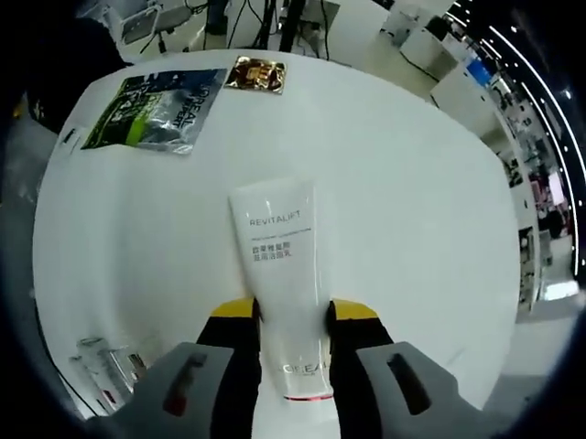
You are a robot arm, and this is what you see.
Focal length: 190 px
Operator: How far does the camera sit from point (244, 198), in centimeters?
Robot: 13.5 cm
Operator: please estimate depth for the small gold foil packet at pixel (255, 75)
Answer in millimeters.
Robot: 171 mm
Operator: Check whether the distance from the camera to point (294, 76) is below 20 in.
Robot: yes
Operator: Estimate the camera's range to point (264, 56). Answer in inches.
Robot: 7.3 in
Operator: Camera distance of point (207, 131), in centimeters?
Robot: 14.3 cm
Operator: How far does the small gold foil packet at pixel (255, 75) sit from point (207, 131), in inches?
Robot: 3.7 in
